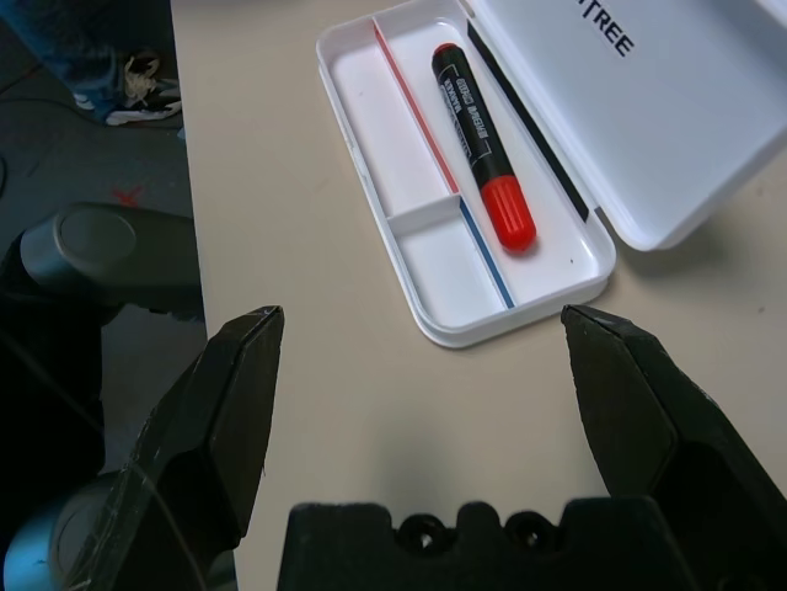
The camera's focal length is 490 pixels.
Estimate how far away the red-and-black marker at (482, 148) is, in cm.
22.5
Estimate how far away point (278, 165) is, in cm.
25.7
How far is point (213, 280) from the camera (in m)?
0.232
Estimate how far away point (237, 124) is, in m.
0.272
